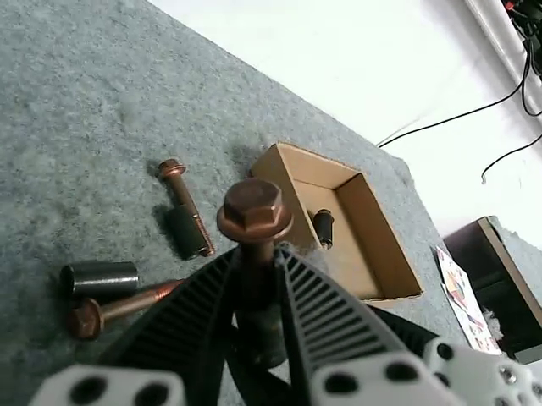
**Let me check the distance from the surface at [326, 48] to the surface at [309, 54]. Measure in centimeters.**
2.3 centimeters

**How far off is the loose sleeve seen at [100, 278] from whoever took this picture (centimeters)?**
17.8 centimeters

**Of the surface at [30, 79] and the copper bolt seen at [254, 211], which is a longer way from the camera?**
the surface at [30, 79]

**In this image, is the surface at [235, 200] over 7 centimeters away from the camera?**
yep

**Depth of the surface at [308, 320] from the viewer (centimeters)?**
9.3 centimeters

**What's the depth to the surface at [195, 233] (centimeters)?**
23.1 centimeters

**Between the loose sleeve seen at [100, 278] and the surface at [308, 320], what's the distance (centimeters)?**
12.3 centimeters

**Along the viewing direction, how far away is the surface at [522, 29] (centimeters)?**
56.1 centimeters

